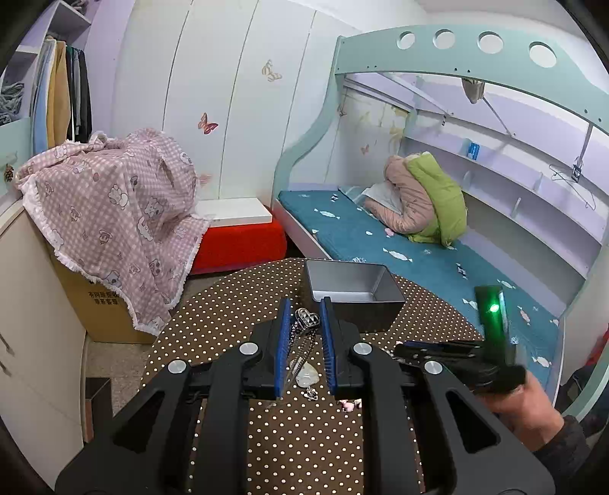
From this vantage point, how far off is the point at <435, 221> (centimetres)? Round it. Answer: Roughly 127 cm from the viewpoint.
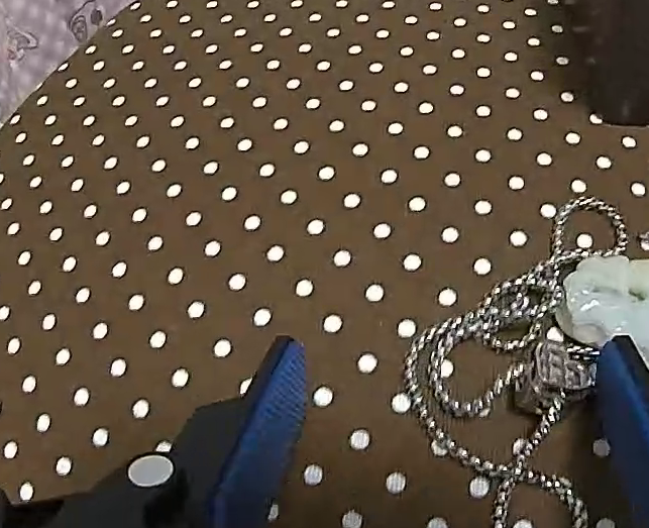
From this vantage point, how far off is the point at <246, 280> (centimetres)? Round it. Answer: Roughly 15 cm from the viewpoint.
